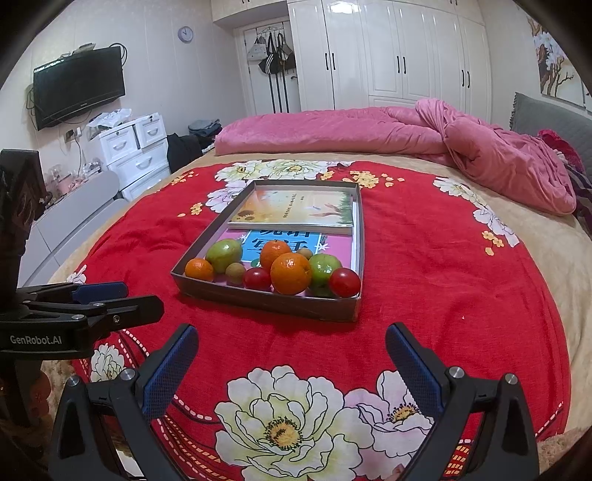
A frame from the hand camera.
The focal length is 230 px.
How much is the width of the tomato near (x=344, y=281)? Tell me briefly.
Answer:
Just about 30 millimetres.
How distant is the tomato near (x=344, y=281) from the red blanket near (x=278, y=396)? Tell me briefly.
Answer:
120 millimetres
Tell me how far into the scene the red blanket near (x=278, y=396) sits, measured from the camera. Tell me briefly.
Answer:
The camera is 171 millimetres from the red blanket near (x=278, y=396).
